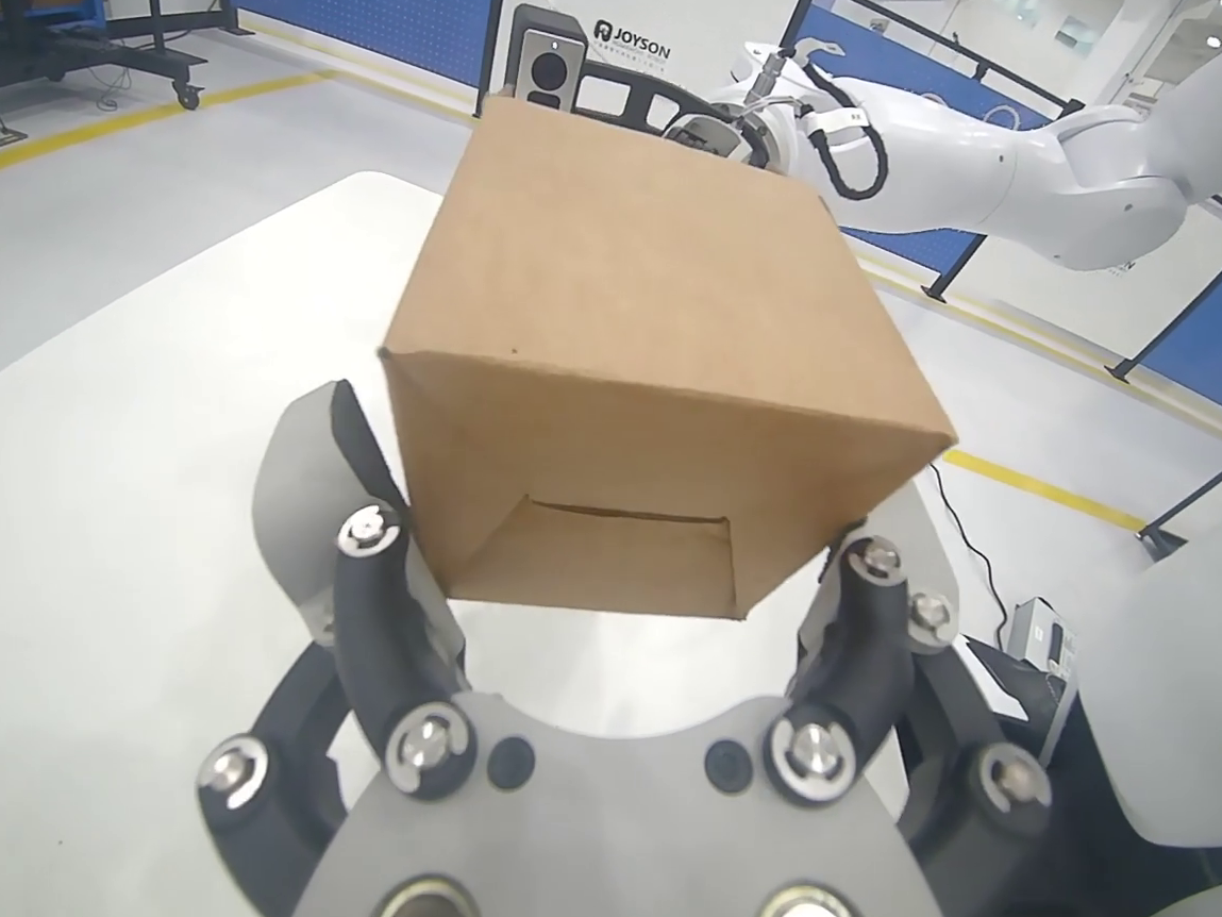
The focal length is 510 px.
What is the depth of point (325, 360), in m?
0.373
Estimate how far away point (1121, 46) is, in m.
3.095
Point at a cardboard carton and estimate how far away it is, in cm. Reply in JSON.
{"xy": [650, 379], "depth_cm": 6.9}
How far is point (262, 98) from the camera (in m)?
2.127
